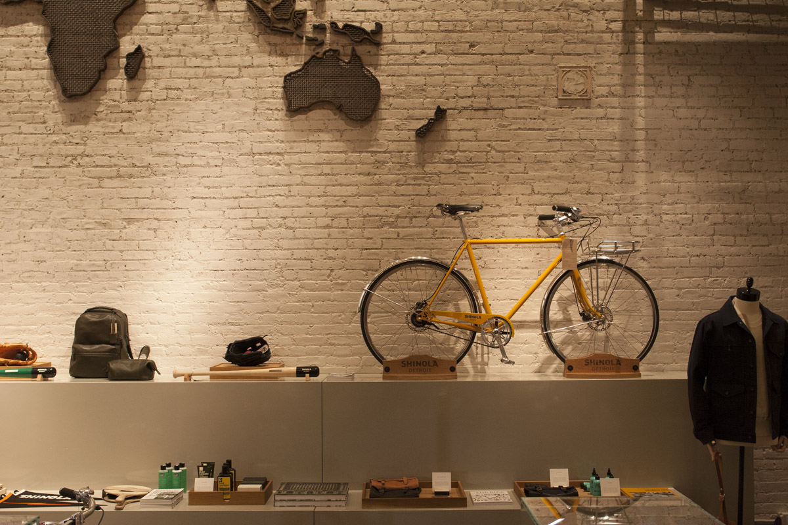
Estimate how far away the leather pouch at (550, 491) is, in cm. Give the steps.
Edges: (523, 491), (577, 491)
Physical size ≈ 32.0 cm
Apparent size = 577 - 523 = 54 px
Focal length ≈ 550 px
Depth = focal length · physical size / apparent size = 550 · 32.0 / 54 = 325.9 cm
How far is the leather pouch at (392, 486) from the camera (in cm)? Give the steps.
Edges: (369, 488), (420, 488)
Physical size ≈ 30.1 cm
Apparent size = 420 - 369 = 51 px
Depth = focal length · physical size / apparent size = 550 · 30.1 / 51 = 324.6 cm
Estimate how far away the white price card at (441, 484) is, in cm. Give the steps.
Edges: (441, 472), (441, 495)
Physical size ≈ 14.0 cm
Apparent size = 495 - 472 = 23 px
Depth = focal length · physical size / apparent size = 550 · 14.0 / 23 = 334.8 cm
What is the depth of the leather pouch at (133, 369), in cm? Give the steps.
Edges: (107, 370), (158, 370)
Physical size ≈ 33.4 cm
Apparent size = 158 - 107 = 51 px
Depth = focal length · physical size / apparent size = 550 · 33.4 / 51 = 360.2 cm
